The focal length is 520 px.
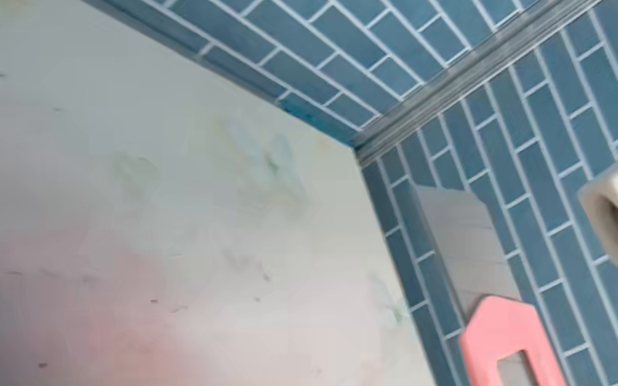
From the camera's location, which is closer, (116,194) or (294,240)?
(116,194)

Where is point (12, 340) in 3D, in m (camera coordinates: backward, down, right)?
(-0.344, 0.085, -0.168)

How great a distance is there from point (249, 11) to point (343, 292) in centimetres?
30.0

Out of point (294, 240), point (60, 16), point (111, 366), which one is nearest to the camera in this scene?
point (111, 366)

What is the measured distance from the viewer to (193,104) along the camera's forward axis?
23.72 inches

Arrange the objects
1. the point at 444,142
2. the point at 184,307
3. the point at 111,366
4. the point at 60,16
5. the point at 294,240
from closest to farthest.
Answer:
the point at 111,366 < the point at 184,307 < the point at 60,16 < the point at 294,240 < the point at 444,142

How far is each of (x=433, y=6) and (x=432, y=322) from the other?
0.407 m

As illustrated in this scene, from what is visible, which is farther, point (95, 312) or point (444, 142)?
point (444, 142)

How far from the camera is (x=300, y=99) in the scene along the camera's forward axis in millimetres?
795

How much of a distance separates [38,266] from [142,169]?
0.444 feet

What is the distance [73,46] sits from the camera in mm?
520

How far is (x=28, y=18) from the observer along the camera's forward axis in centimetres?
50.2

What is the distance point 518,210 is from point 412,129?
22.1 cm

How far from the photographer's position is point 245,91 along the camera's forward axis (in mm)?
689

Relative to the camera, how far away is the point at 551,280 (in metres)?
0.676

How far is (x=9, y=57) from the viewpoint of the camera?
46.7 centimetres

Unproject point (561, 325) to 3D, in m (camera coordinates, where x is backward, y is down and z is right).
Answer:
(-0.652, 0.164, 0.347)

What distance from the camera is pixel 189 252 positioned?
19.08 inches

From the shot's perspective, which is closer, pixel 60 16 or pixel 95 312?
pixel 95 312

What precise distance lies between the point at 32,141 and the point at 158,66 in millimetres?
177

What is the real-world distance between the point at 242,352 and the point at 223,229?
11.7 centimetres

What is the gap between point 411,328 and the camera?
0.716m

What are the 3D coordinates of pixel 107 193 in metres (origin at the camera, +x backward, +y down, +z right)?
(-0.459, 0.007, -0.146)
